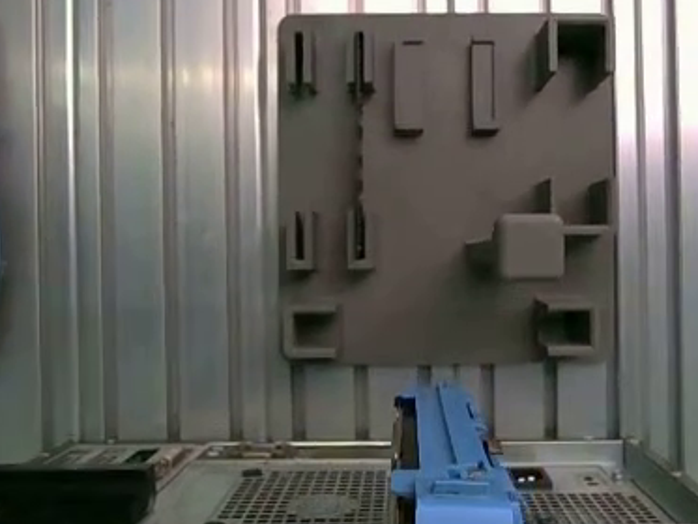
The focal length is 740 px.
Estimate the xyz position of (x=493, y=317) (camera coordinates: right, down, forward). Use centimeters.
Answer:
(9.0, 3.4, 45.4)

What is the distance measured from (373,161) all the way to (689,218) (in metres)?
0.20

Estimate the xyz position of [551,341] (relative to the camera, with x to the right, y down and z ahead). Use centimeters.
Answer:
(12.1, 4.7, 43.3)

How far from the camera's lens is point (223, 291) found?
0.47 metres

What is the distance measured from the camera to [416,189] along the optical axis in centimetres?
45.3

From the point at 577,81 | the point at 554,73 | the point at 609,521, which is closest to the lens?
the point at 609,521

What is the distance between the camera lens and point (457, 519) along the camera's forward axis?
0.13m

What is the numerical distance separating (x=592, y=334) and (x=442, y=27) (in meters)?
0.21

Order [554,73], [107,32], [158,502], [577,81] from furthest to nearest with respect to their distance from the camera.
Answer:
[107,32]
[577,81]
[554,73]
[158,502]

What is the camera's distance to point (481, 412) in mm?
460

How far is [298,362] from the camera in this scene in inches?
18.36

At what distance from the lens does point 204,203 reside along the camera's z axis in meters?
0.47

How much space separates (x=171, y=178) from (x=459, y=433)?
0.33 m

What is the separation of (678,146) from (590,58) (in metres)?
0.08

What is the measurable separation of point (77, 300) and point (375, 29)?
25.1 cm

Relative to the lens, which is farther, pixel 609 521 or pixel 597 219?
pixel 597 219

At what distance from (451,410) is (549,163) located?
0.897 feet

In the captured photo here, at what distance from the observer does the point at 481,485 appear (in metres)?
0.15

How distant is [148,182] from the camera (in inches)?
18.66

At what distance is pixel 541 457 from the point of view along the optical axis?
444mm

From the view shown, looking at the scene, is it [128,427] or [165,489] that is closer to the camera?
[165,489]

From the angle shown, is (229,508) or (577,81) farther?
(577,81)

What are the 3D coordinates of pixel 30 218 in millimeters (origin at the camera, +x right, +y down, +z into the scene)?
(-199, -28, 480)
